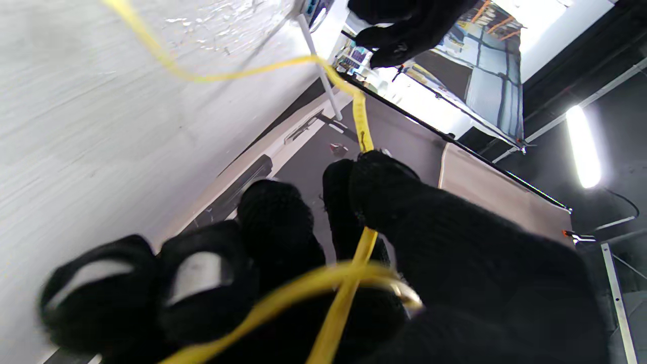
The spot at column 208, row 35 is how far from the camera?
About 30.9 centimeters.
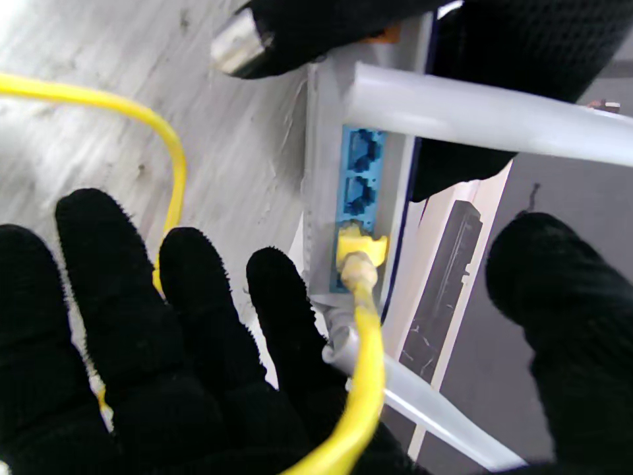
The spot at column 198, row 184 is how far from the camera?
About 15.3 centimeters.
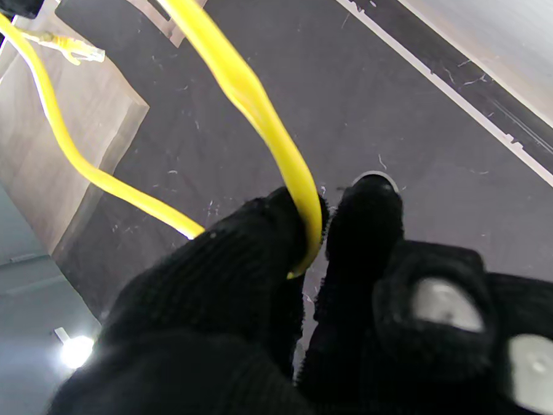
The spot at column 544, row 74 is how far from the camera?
About 39.3 centimeters.
